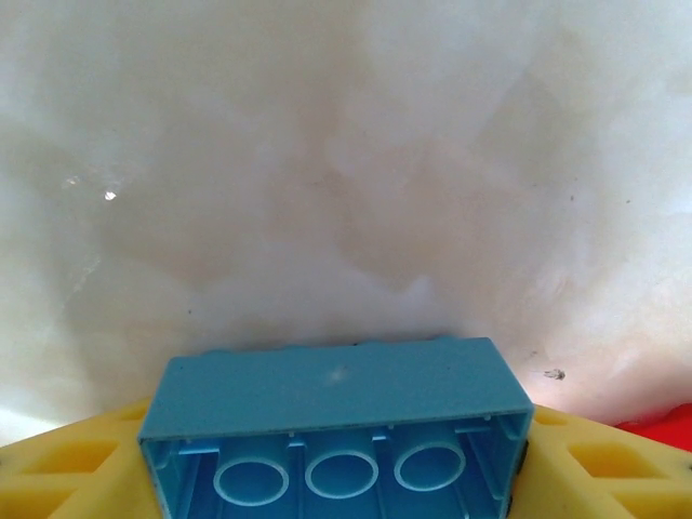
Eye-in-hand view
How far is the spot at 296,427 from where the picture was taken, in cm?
6.8
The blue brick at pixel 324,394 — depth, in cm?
7.4
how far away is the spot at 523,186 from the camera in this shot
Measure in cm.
7.8
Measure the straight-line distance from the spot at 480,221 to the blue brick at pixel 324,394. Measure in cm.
4.3
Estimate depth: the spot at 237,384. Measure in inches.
3.0
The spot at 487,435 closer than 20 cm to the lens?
Yes.
